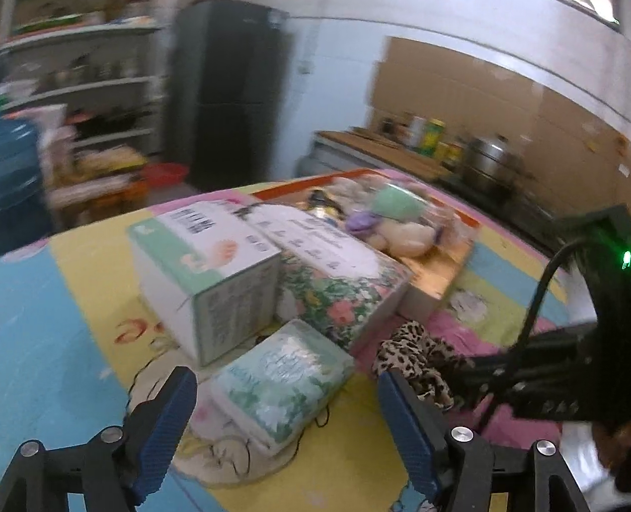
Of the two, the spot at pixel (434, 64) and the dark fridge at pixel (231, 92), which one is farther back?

dark fridge at pixel (231, 92)

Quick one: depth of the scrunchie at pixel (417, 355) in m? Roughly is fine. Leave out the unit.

0.19

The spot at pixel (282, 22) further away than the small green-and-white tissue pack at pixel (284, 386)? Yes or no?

yes

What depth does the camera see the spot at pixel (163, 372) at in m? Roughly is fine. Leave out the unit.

0.17

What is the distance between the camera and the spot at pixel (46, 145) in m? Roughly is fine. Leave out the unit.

0.78

